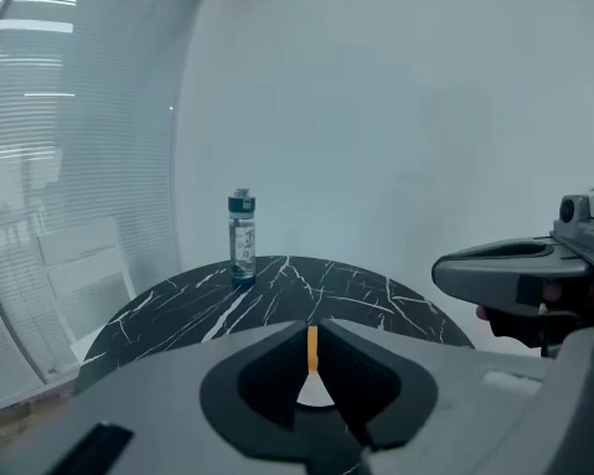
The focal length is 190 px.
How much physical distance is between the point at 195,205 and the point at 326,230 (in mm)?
860

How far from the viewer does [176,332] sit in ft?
1.075

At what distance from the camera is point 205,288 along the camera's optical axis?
0.489 m

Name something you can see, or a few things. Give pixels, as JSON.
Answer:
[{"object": "food", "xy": [314, 350]}]

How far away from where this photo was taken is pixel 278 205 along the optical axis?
86.9 cm

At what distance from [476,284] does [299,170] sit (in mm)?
771

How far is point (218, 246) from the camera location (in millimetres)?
1102

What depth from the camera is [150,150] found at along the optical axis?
82.5cm

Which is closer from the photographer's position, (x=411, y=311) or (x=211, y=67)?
(x=411, y=311)

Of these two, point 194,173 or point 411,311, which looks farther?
point 194,173

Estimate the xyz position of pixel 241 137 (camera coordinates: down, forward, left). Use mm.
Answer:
(-513, 877, 297)

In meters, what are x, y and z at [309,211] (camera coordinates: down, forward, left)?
(-0.113, 0.802, -0.053)

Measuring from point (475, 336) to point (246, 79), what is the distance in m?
1.585

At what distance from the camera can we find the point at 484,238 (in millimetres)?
444

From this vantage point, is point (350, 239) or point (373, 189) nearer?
point (373, 189)

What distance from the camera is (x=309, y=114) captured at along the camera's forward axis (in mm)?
699

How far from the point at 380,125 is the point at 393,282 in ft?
1.826

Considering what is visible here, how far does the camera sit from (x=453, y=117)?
422mm
